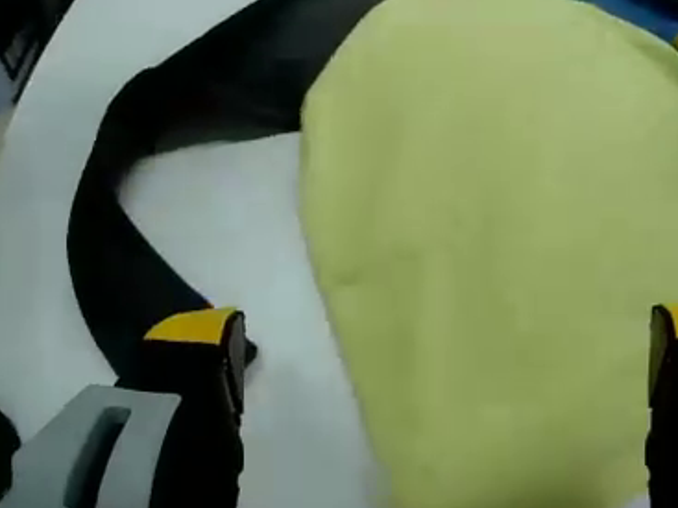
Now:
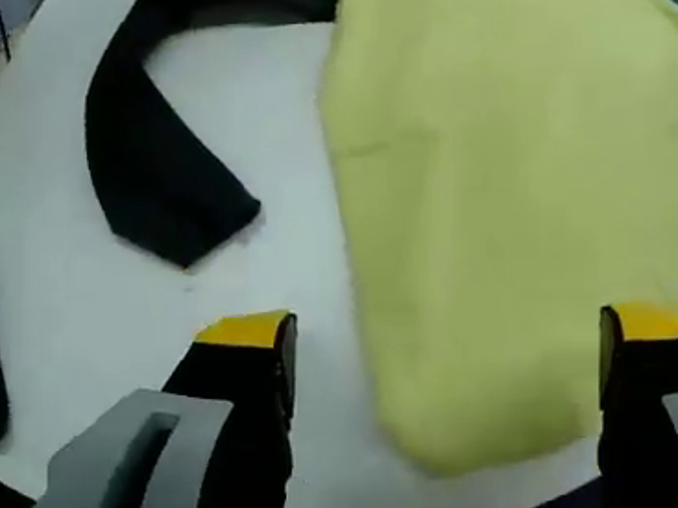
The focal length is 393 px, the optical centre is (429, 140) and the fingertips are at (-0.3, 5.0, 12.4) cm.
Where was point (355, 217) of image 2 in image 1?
[353, 346]
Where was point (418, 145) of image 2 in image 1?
[406, 253]
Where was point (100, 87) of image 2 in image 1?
[78, 227]
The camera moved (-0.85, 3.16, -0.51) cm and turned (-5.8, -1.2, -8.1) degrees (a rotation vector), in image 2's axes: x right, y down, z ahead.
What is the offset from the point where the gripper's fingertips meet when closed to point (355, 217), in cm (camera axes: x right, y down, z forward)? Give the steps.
Same point in image 1: (353, 346)
Lens distortion: too large to triangulate
Estimated depth ≈ 16.2 cm
Right of the camera = (x - centre x) * depth / focal length = (355 - 429) * 16.2 / 393 = -3.1 cm
Down from the camera = (y - centre y) * depth / focal length = (217 - 140) * 16.2 / 393 = 3.2 cm
From the fingertips = (right, down, depth) - fingertips = (-3.1, 3.2, 16.2) - (-0.3, 5.0, 12.4) = (-2.8, -1.8, 3.8) cm
Is that point where the fingertips would close? no
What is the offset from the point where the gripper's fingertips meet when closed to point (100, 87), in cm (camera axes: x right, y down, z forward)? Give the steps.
Same point in image 1: (78, 227)
Lens distortion: too large to triangulate
Estimated depth ≈ 14.2 cm
Right of the camera ≈ -16.3 cm
Down from the camera ≈ -2.6 cm
From the fingertips = (right, down, depth) - fingertips = (-16.3, -2.6, 14.2) - (-0.3, 5.0, 12.4) = (-16.0, -7.6, 1.8) cm
Is that point where the fingertips would close? no
